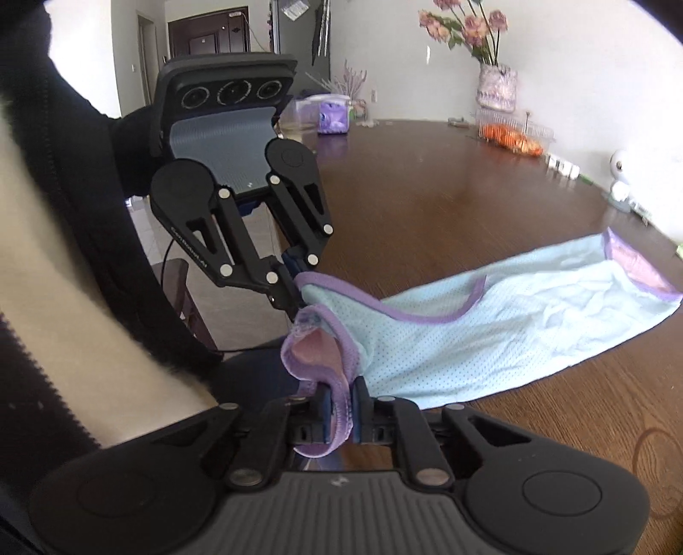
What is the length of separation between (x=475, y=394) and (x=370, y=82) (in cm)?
226.3

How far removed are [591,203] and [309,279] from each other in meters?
0.613

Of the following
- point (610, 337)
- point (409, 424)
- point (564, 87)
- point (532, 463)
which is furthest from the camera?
point (564, 87)

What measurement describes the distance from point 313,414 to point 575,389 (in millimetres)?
205

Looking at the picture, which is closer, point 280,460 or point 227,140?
point 280,460

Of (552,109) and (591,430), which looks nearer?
(591,430)

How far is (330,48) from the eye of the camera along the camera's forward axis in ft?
7.462

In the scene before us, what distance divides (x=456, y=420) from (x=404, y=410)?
17 mm

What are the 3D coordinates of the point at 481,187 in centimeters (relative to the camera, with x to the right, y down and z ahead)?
(23.0, -19.7, 45.8)

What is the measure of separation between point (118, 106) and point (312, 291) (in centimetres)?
301.7

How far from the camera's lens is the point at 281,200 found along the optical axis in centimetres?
20.5

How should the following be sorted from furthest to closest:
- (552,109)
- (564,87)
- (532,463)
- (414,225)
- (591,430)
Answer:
(552,109), (564,87), (414,225), (591,430), (532,463)

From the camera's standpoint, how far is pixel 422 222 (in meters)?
0.361

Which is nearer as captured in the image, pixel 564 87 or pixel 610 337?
pixel 610 337

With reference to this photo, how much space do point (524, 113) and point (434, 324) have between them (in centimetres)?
97.2

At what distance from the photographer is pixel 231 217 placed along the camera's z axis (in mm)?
184

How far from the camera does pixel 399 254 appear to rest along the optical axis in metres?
0.311

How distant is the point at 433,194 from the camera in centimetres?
42.5

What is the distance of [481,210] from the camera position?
392 millimetres

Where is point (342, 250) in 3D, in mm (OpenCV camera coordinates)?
(1, -58, 319)

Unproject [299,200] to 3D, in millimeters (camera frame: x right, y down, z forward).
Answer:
(-30, -76, 216)

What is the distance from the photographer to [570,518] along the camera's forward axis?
3.4cm

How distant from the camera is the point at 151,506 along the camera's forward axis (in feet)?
0.133
